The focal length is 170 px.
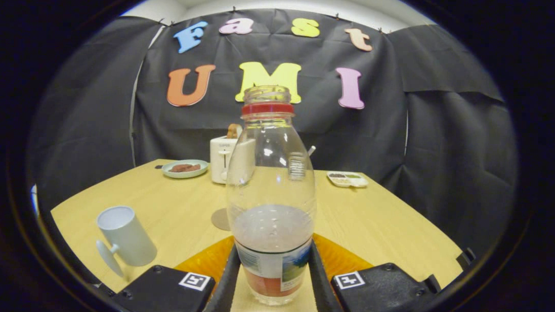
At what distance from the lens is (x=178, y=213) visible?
32.8cm

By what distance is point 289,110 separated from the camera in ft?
0.324

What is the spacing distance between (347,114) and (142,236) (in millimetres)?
951

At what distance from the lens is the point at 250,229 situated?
0.294ft

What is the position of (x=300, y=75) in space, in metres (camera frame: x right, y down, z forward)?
(0.123, -0.496, 0.801)

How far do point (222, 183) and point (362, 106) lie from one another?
816mm

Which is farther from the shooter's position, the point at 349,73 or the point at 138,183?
the point at 349,73

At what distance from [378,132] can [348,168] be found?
0.295m

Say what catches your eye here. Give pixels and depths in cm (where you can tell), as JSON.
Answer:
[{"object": "pale mug", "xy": [126, 235]}, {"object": "orange mat", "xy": [199, 262], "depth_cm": 8.0}, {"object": "white toaster", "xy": [226, 158]}, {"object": "round brown coaster", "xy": [220, 219], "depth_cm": 32.5}, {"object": "clear plastic bottle", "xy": [272, 186]}, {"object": "wooden table", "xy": [380, 221], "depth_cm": 32.0}]

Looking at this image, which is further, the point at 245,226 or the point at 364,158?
the point at 364,158

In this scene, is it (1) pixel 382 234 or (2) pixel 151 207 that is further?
(2) pixel 151 207

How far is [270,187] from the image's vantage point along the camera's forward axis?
0.089 m

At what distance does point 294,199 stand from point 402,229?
37.8cm

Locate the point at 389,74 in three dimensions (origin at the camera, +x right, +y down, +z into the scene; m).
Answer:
(0.717, -0.626, 0.773)

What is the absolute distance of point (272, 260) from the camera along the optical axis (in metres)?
0.089

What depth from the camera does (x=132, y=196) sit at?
1.218ft

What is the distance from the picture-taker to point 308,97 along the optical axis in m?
0.806

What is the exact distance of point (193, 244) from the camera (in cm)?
23.7
